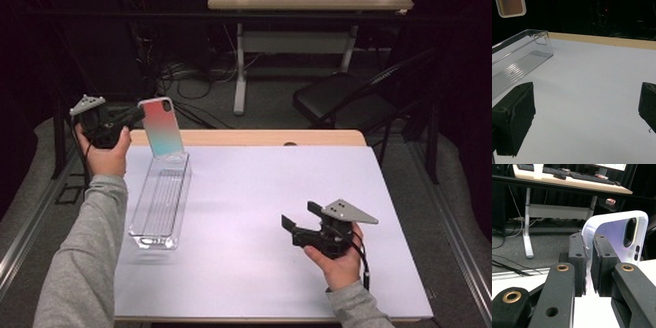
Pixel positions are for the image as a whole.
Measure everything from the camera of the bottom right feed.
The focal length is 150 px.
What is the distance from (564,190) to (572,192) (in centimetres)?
5.8

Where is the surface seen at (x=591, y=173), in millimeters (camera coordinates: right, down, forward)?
(201, -826, 1689)

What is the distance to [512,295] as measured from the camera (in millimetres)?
62

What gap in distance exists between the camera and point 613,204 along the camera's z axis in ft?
6.714

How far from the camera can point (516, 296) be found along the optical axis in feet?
0.199

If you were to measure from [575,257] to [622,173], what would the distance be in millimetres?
1749

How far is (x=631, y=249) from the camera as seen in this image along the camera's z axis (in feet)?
0.588

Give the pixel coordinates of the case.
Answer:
(623, 237)

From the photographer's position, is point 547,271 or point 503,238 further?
point 503,238

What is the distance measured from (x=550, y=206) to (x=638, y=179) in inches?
35.80

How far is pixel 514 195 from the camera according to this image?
63.71 inches

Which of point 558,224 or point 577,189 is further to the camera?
point 558,224

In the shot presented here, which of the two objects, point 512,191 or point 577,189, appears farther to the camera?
point 512,191

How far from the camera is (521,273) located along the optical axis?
1267 mm

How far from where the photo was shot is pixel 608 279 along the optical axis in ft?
0.275

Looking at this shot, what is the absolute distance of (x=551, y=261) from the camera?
1.472 meters

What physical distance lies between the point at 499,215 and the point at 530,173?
0.575 metres

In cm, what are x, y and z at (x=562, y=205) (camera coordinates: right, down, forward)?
(-14.8, -53.8, 196.6)
